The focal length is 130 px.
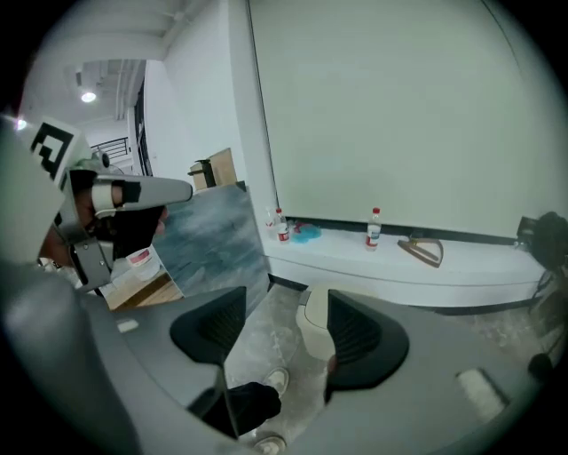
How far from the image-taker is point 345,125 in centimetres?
54.6

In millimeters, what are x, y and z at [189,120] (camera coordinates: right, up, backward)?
(-756, 815, -762)

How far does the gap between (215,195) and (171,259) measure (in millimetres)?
312

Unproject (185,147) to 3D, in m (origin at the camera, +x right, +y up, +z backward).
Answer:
(-0.871, 0.665, -0.908)

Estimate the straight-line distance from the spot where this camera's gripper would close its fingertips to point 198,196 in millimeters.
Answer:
524

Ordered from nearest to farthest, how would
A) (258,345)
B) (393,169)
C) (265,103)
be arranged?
(393,169)
(258,345)
(265,103)

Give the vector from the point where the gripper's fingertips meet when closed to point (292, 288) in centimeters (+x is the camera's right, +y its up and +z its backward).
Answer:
(5.9, -42.3, -82.0)

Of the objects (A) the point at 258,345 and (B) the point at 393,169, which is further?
(A) the point at 258,345

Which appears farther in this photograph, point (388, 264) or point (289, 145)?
point (289, 145)

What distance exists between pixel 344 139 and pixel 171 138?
1574 mm

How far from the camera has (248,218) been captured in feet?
2.410

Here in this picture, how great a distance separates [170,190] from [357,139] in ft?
2.458

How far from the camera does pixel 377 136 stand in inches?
19.55

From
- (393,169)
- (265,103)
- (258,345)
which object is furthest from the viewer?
(265,103)

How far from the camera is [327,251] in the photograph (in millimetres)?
706

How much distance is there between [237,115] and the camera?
1.908ft

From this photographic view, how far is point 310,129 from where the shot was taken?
25.06 inches

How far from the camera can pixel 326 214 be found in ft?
2.630

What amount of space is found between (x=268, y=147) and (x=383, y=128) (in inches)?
26.92

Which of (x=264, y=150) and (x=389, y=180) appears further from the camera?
(x=264, y=150)

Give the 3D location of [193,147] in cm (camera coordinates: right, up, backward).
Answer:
(-72.0, 59.6, -85.2)

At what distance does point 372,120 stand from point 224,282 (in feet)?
3.505

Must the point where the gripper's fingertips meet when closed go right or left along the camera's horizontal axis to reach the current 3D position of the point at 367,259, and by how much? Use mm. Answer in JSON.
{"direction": "right", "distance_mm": 411}

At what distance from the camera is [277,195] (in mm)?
925

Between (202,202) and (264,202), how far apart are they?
1.319 feet

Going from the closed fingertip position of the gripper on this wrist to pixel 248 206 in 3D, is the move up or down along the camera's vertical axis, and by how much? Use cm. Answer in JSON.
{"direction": "up", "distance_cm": 14.7}

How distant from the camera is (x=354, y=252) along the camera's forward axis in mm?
650
